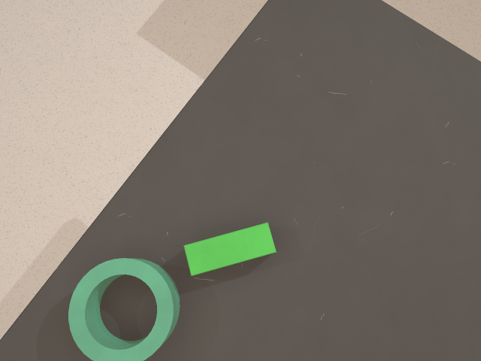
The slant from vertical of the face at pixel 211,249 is 90 degrees.
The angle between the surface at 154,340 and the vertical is 90 degrees.
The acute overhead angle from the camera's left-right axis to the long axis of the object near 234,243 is 15 degrees.
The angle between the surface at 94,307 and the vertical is 0 degrees.
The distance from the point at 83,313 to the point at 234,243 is 175 mm.
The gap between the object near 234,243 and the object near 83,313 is 25 mm.
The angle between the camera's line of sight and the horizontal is 79 degrees.
